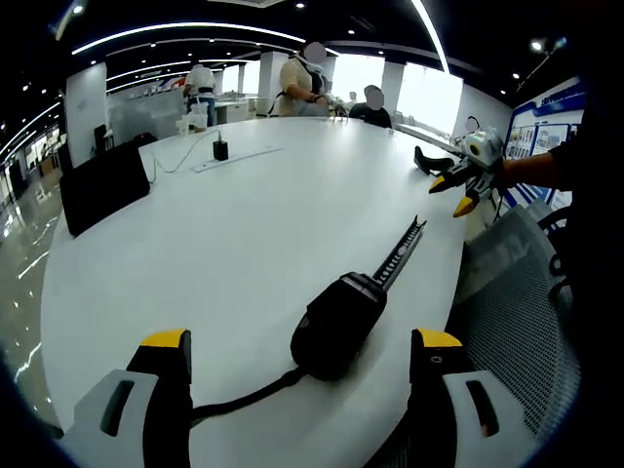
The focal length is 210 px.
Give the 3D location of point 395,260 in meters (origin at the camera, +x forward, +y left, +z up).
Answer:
(0.271, -0.122, -0.033)

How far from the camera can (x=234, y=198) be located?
0.366 meters

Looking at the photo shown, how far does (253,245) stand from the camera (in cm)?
27.8

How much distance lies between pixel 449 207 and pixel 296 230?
17.64 inches

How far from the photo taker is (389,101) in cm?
420.8

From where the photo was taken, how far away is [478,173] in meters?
0.306

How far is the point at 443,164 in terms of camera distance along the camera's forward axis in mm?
625

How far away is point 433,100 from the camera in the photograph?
11.374 ft

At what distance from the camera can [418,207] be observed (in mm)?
436

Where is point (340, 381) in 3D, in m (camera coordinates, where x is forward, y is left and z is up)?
(0.155, -0.030, -0.133)

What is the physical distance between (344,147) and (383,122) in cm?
145.8

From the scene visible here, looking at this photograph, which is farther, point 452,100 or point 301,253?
point 452,100

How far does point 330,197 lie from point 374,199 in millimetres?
102

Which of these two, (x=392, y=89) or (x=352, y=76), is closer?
(x=392, y=89)

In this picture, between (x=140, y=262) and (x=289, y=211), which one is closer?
(x=140, y=262)

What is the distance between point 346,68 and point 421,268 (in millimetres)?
6387

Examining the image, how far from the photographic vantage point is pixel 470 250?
32.4 centimetres
